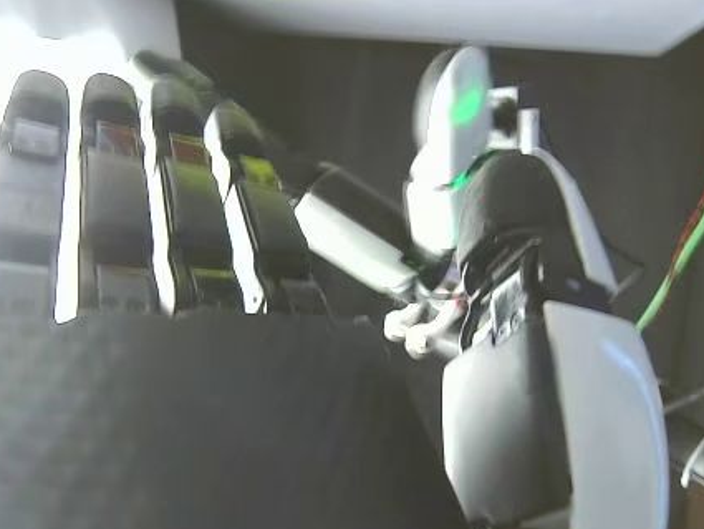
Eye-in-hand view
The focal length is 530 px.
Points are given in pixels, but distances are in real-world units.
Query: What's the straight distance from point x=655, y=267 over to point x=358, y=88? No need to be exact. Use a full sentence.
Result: Between point x=655, y=267 and point x=358, y=88, the distance is 25 in.
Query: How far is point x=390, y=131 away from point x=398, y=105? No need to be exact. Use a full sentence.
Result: Point x=390, y=131 and point x=398, y=105 sit about 2 in from each other.
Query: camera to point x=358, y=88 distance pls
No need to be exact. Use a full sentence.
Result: In this image, the depth of point x=358, y=88 is roughly 35 in.
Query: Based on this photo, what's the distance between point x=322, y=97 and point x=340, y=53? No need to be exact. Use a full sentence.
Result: The estimated distance from point x=340, y=53 to point x=322, y=97 is 3 in.
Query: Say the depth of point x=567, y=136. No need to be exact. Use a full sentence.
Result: Looking through the camera, point x=567, y=136 is about 38 in away.
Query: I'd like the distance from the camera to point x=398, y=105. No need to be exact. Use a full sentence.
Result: Judging by eye, point x=398, y=105 is 36 in from the camera.
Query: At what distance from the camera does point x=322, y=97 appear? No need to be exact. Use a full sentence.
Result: From the lens, point x=322, y=97 is about 35 in away.
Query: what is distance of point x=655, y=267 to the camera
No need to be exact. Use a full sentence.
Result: From the lens, point x=655, y=267 is about 40 in away.
